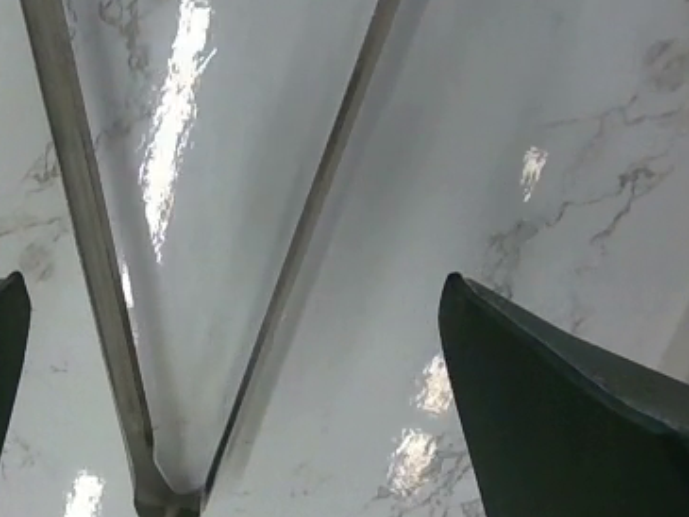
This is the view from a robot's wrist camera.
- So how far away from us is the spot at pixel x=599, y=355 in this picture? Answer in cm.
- Approximately 11.0 cm
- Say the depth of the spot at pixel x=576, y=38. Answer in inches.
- Approximately 7.9 in
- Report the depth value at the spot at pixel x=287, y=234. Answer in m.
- Approximately 0.222 m
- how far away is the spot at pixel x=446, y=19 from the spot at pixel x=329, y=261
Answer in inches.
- Approximately 3.0 in
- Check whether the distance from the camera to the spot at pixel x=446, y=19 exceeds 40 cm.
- No
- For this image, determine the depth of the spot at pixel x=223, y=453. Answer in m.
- Approximately 0.245 m
